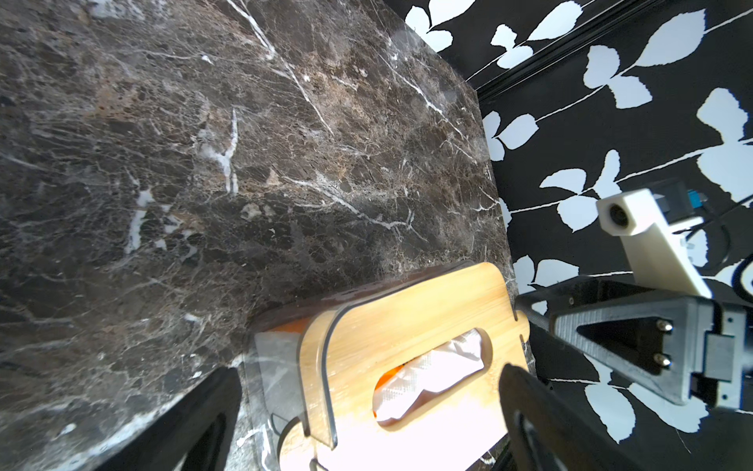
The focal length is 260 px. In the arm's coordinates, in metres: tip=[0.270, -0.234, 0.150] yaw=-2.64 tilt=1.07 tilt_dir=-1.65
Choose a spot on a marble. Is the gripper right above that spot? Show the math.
Marble: pixel (244, 156)
Spot straight below the gripper: (233, 357)
Offset right in the picture ≈ -0.017 m (as if seen from straight overhead; perspective puts the point's pixel right of the landing spot)
Offset up in the picture ≈ 0.146 m
Picture right, in the arm's axes = (cos(yaw), sin(yaw)) = (cos(-2.64), sin(-2.64)) = (-0.877, -0.481)
Picture up, in the arm's axes = (-sin(yaw), cos(yaw)) = (0.481, -0.877)
Move = offset right * picture right + offset up * picture up = -0.017 * (-0.877, -0.481) + 0.146 * (0.481, -0.877) = (0.085, -0.120) m
Goal = tip + move = (0.270, -0.234) + (0.085, -0.120) = (0.355, -0.354) m
Distance to move = sqrt(0.085^2 + (-0.120)^2) = 0.147 m
Lined up (within 0.02 m)? 0.147 >= 0.02, so no
